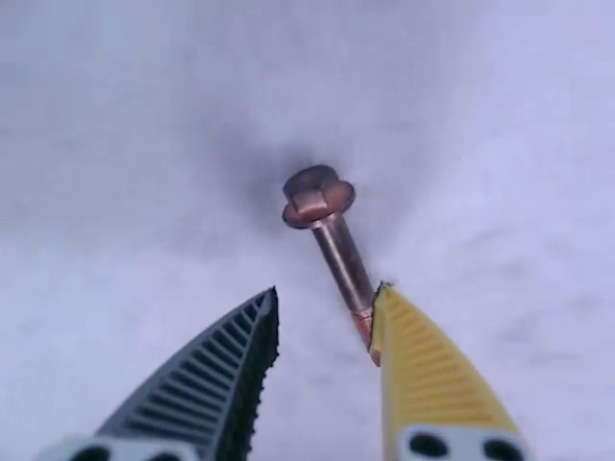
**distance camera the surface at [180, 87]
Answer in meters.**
0.119 m

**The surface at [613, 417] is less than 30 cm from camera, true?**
yes

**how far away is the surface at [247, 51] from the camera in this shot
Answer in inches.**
4.5 in

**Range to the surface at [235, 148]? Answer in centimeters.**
12.5 cm

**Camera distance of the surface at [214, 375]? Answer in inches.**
3.6 in

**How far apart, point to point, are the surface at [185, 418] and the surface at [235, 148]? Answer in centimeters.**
7.3 cm

